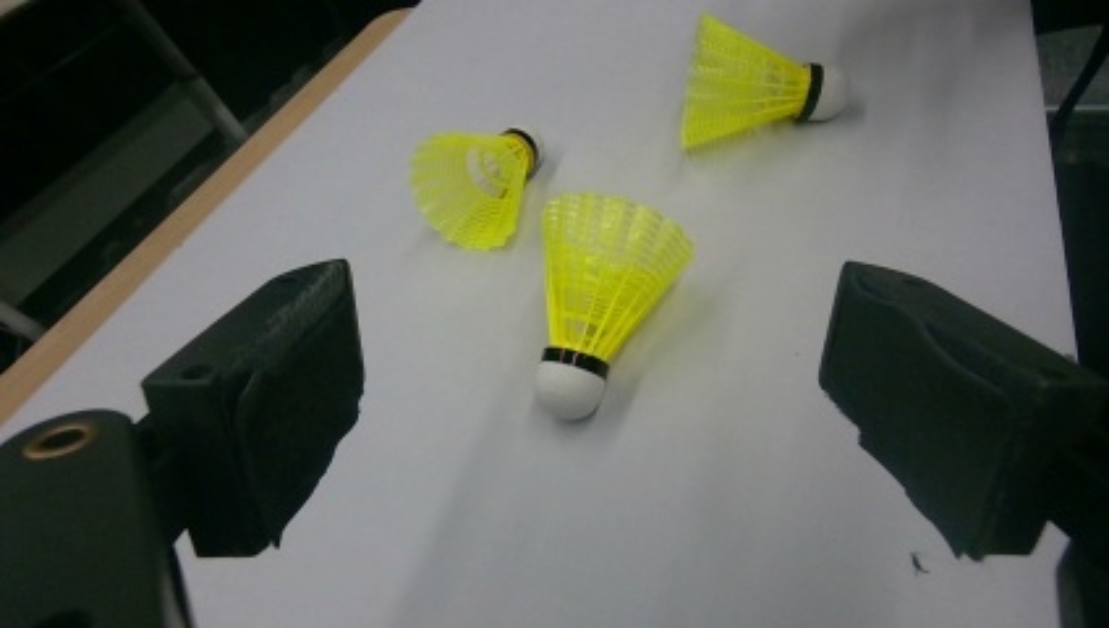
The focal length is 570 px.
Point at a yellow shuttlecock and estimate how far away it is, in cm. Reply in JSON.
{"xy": [751, 87], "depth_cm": 27.8}
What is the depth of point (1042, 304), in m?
0.20
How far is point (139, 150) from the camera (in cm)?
157.5
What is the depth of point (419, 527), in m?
0.22
